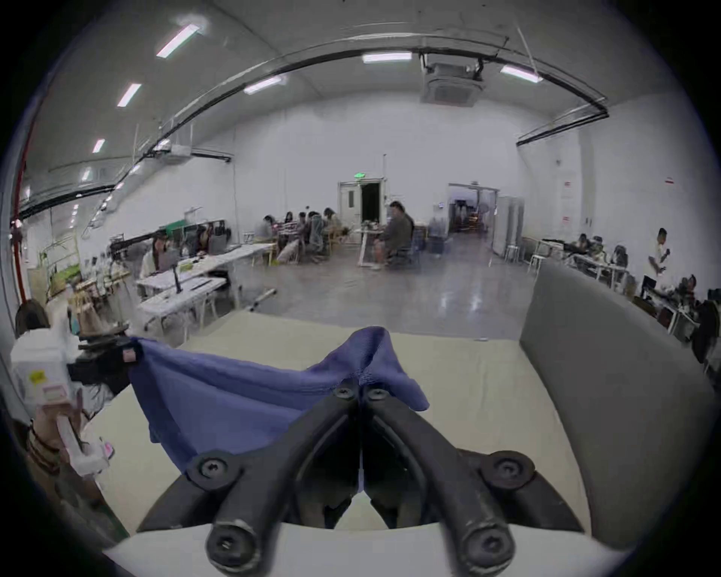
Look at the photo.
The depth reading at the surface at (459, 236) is 6.73m.
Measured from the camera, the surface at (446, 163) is 5.54m away.
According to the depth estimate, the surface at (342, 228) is 5.88m from the camera.
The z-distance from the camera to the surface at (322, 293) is 3.15m.
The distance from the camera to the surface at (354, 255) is 5.48m.
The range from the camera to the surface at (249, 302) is 2.70m.
